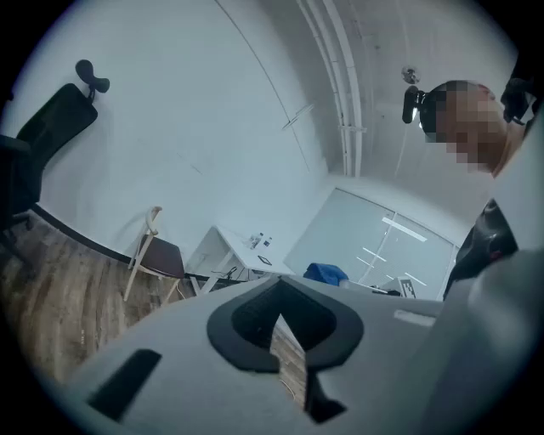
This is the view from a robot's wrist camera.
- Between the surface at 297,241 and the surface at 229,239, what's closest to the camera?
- The surface at 229,239, I think.
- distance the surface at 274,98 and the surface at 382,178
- Just about 2.19 metres.
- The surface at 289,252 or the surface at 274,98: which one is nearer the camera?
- Looks like the surface at 274,98.
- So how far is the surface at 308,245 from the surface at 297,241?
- It comes to 0.21 metres.
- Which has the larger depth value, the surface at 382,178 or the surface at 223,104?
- The surface at 382,178 lies farther out.
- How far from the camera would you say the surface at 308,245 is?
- Maybe 1.97 metres.
